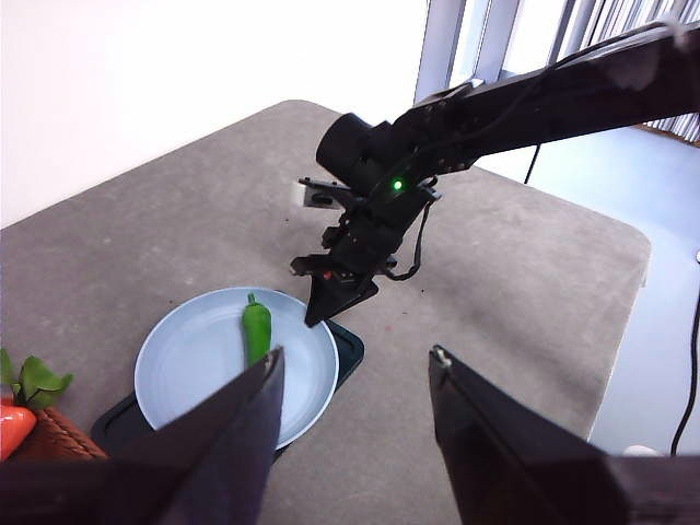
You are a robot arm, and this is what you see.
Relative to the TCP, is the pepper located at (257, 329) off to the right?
No

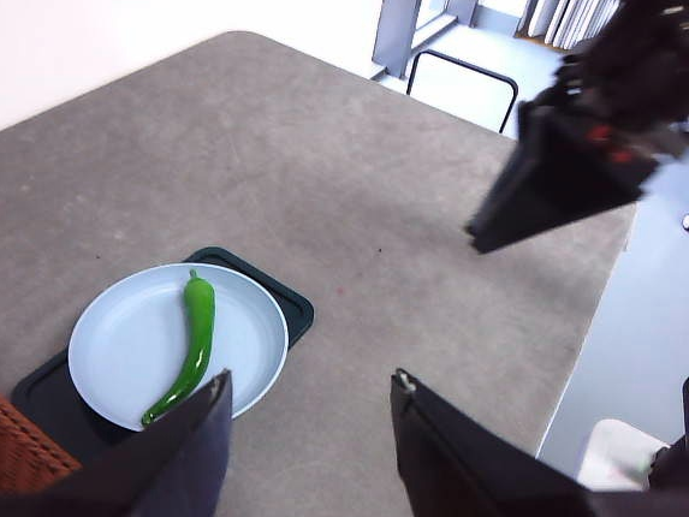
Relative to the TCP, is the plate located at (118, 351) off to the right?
No

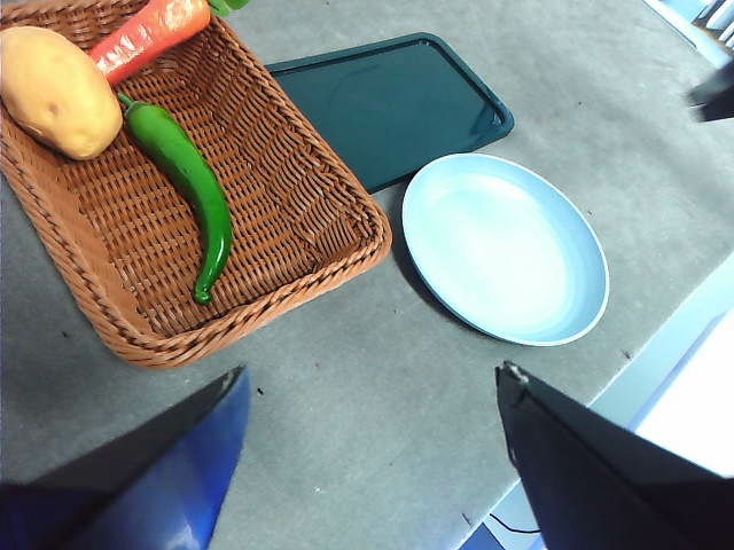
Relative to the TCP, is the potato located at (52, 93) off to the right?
No

